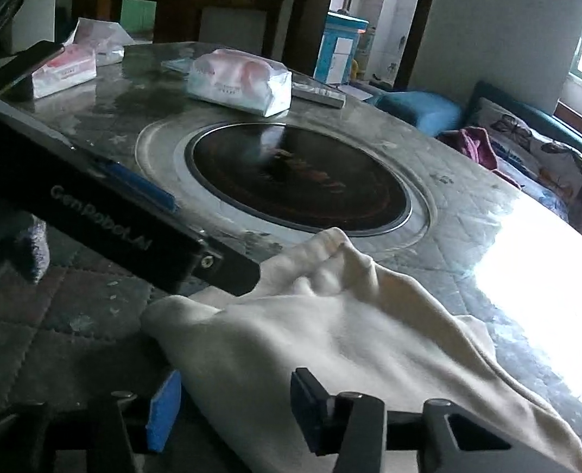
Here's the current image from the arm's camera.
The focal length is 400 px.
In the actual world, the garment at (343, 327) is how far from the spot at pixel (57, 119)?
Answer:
Roughly 15.7 inches.
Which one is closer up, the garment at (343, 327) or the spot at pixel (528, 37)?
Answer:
The garment at (343, 327), I think.
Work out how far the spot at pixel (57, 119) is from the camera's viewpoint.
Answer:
Looks like 15.8 inches.
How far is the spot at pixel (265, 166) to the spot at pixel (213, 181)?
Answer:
approx 2.7 inches
